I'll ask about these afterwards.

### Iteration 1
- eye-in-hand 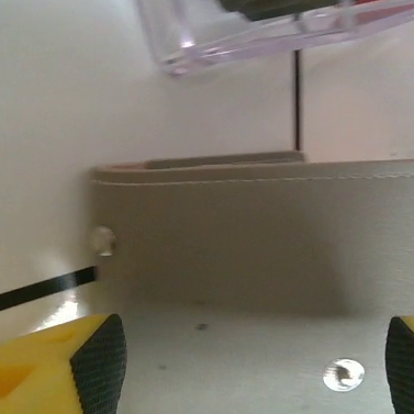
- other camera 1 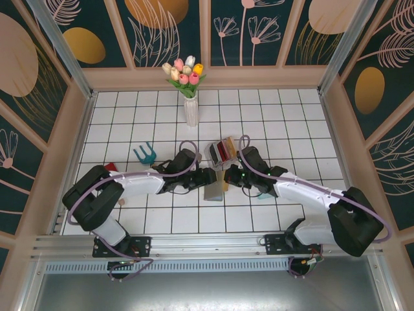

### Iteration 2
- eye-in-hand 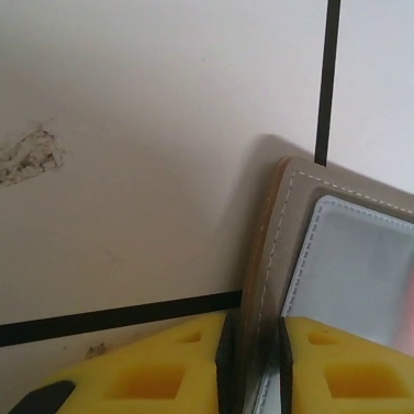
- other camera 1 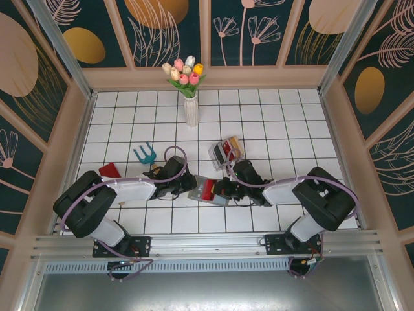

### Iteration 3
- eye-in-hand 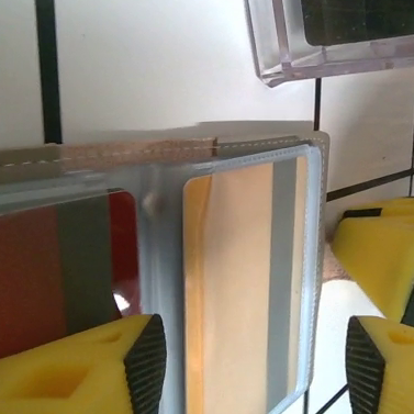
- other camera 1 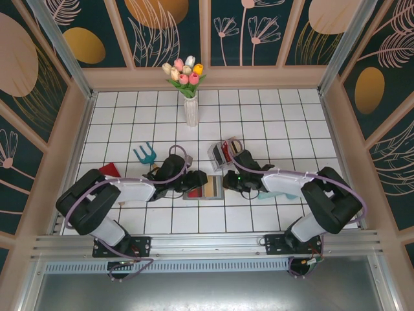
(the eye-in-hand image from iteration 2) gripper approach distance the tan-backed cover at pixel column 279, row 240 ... 1.0 centimeters.
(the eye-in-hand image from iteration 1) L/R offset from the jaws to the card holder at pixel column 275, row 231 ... 0.4 centimeters to the right.
